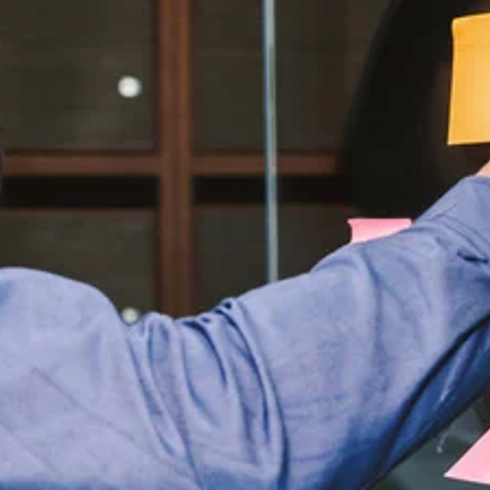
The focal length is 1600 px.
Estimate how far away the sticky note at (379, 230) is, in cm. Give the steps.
Opposite edges: (350, 229), (411, 223)
Actual size ≈ 4.7 cm
Size in the image = √((411 - 350)² + (229 - 223)²) = 61 px
Depth = focal length × actual size / size in the image = 1600 × 4.7 / 61 = 123.3 cm
